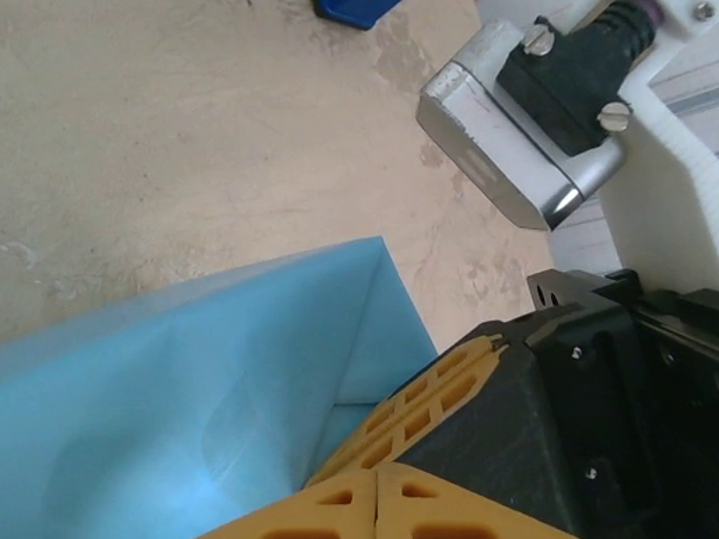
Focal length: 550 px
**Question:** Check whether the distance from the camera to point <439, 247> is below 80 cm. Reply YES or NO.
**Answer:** YES

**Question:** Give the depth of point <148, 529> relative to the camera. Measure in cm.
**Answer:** 10.5 cm.

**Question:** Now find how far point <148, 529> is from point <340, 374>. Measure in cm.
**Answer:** approx 6.2 cm

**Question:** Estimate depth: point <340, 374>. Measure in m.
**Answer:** Looks like 0.150 m.

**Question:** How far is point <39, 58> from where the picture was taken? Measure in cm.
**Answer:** Estimated at 25.6 cm.

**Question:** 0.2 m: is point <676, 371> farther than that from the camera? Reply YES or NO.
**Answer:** NO

